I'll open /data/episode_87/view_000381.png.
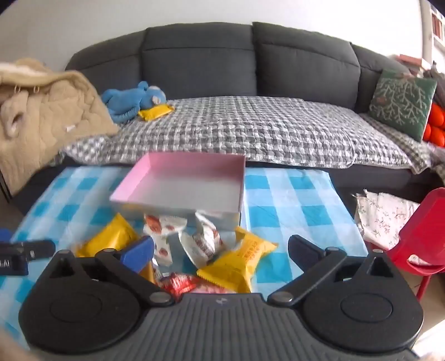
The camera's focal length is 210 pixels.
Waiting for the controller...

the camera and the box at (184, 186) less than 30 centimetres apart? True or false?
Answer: False
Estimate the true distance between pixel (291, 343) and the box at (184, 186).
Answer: 41.6 centimetres
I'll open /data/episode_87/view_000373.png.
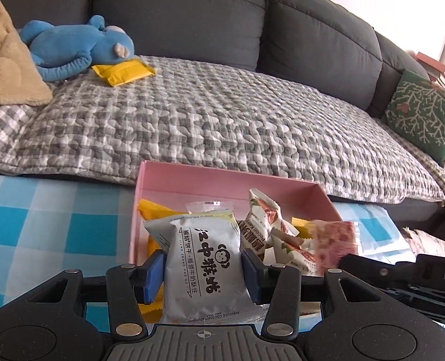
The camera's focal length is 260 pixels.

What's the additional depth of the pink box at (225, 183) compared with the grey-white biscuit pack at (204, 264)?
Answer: 19.6 centimetres
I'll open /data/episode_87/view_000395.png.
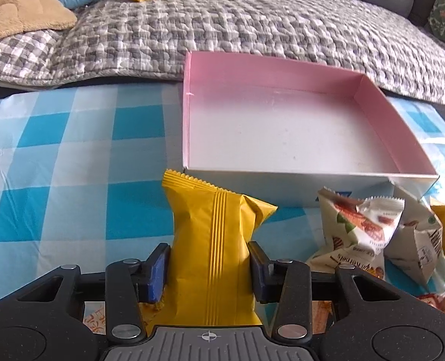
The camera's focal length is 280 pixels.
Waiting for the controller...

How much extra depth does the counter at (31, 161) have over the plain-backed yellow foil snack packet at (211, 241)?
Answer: 11.1 centimetres
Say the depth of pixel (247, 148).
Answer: 27.7 centimetres
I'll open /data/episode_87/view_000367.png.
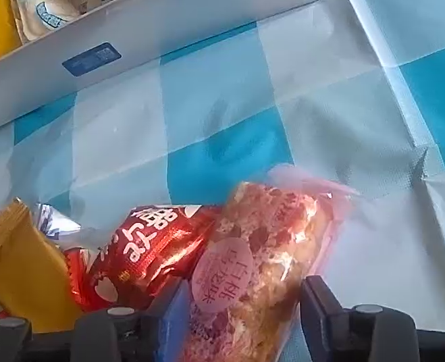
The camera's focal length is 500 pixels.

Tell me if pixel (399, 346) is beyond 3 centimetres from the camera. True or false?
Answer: True
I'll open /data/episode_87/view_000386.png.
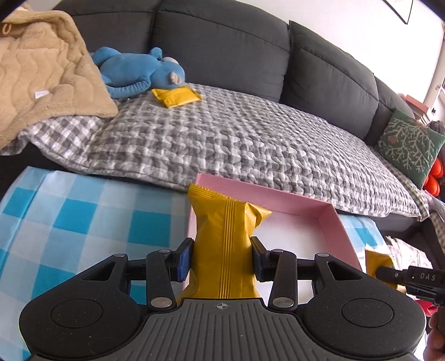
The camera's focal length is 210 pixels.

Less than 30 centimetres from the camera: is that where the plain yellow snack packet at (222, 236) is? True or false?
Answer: True
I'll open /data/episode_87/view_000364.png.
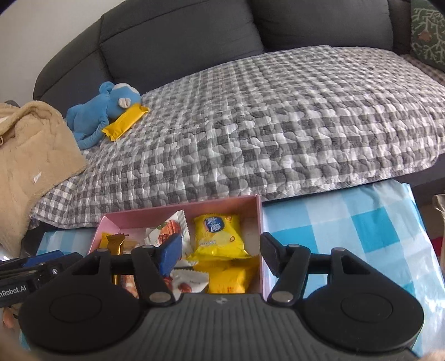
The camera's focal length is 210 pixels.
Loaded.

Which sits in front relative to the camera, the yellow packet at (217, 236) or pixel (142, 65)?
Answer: The yellow packet at (217, 236)
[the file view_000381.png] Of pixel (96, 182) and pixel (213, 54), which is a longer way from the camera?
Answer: Pixel (213, 54)
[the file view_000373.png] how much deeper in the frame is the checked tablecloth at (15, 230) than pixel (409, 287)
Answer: 9.6 centimetres
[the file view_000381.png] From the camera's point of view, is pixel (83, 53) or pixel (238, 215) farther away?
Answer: Pixel (83, 53)
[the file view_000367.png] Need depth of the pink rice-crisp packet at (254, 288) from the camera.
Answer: 12.9 centimetres
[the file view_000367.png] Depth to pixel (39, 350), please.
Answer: 8.6 centimetres
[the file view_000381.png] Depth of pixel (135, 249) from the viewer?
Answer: 10.2 centimetres
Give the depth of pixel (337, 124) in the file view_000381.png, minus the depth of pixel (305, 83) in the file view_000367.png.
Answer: 39.7 centimetres
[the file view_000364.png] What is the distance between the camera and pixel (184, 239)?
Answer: 22.6 centimetres
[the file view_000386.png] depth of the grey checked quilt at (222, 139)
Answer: 37.3 centimetres
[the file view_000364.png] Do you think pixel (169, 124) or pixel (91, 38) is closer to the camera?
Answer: Pixel (169, 124)
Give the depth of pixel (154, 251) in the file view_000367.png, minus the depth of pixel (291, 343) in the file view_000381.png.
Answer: 11.7 centimetres
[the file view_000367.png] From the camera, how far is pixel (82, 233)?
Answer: 22.8 centimetres
